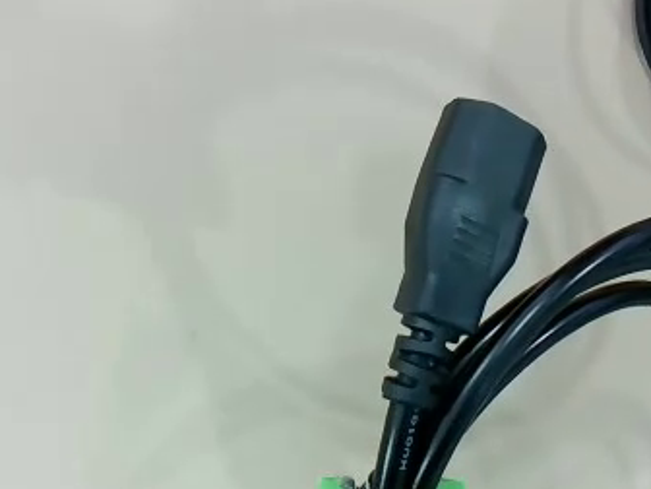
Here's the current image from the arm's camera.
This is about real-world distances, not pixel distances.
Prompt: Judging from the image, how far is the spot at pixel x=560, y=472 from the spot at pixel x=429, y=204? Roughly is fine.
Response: ~189 mm.

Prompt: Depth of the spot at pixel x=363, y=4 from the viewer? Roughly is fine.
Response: ~251 mm.

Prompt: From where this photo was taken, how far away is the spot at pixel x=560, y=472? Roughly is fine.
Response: ~269 mm.

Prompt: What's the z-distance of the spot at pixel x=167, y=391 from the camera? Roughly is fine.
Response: ~265 mm.

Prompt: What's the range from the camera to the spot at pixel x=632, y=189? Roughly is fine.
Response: ~257 mm.

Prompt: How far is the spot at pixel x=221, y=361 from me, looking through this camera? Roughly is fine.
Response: ~264 mm.

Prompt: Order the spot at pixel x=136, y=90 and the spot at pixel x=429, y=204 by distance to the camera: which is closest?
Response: The spot at pixel x=429, y=204.

